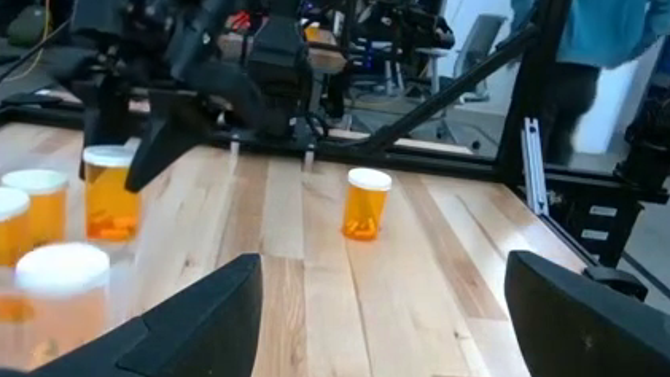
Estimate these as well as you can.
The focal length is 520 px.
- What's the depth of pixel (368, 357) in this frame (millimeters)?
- It's roughly 373 mm from the lens.
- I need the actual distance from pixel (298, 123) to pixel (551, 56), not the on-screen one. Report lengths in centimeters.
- Roughly 37.4 cm in a straight line.
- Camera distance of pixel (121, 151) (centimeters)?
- That's 41.1 cm.
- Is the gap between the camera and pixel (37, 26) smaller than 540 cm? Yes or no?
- yes
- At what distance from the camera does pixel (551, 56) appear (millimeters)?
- 706 mm from the camera.
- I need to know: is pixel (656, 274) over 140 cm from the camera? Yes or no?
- yes
